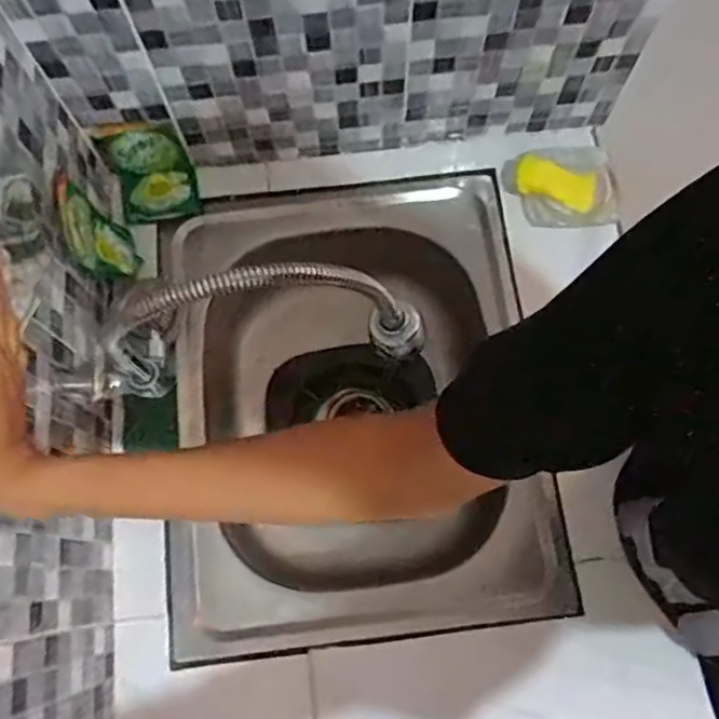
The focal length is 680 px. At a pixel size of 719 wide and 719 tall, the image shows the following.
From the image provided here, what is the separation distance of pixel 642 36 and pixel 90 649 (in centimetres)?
78.5

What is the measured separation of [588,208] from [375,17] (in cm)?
32.2

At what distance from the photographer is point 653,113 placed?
2.454 feet

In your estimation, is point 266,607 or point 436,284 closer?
point 266,607

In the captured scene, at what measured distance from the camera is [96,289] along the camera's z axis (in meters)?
0.72

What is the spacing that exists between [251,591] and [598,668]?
0.34 meters

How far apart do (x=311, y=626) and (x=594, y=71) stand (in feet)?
2.11

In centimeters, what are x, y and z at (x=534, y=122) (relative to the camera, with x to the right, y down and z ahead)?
(20.5, -27.7, 79.6)

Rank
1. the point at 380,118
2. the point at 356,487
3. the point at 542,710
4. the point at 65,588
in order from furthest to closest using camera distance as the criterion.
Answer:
the point at 380,118, the point at 542,710, the point at 65,588, the point at 356,487

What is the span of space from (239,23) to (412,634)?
59.3 cm

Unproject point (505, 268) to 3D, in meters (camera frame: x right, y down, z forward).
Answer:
(0.171, -0.107, 0.796)

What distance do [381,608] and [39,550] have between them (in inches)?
12.59

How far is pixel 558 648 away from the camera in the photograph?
2.152 feet

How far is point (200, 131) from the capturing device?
2.453 feet

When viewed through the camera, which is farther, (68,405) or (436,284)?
(436,284)

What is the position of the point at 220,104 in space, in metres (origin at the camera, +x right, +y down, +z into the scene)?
(-0.145, -0.266, 0.710)

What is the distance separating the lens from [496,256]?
2.636ft

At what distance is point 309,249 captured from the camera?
810 mm

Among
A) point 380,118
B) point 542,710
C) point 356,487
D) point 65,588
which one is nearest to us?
point 356,487

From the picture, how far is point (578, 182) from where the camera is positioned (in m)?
0.77

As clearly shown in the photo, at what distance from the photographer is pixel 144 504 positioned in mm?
442

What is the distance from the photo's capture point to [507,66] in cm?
70.8
